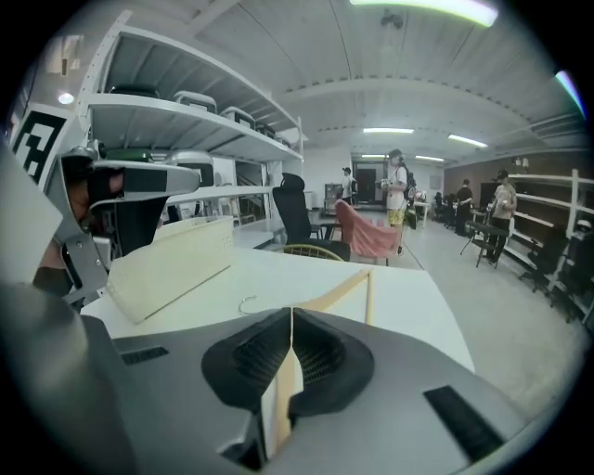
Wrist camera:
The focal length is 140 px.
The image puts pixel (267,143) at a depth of 3.4 ft.
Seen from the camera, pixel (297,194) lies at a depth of 4.3 ft.
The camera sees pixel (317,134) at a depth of 11.8 ft.
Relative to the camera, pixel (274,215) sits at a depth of 7.0 ft.
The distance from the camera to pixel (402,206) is 5.5 ft.
